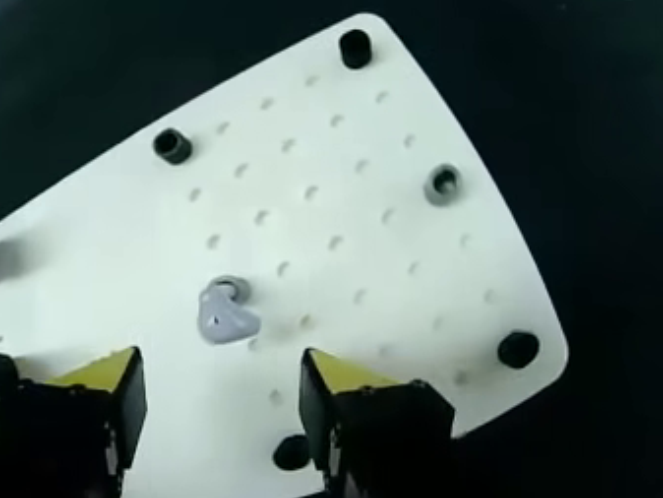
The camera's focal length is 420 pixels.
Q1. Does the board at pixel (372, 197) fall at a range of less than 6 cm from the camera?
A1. no

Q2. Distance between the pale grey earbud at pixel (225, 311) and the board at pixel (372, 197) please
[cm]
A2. 6.4 cm

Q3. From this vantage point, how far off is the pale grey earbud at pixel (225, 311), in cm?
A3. 11.1 cm

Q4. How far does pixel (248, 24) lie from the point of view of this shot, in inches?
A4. 6.5 in

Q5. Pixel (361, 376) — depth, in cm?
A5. 9.8 cm

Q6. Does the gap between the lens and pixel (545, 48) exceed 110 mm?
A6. yes

